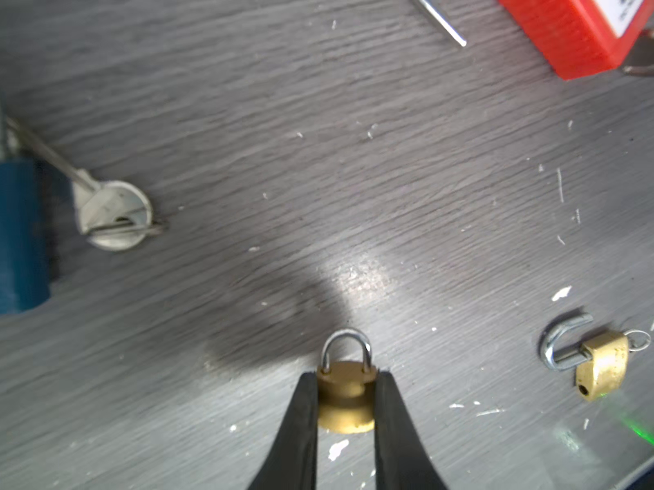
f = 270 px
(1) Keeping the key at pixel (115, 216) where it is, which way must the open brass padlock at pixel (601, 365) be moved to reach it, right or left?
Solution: left
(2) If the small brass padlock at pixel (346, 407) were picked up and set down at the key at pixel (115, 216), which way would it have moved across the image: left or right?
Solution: left
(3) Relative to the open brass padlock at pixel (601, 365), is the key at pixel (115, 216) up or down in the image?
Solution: up
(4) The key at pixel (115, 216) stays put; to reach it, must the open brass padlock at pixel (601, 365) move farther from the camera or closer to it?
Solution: closer
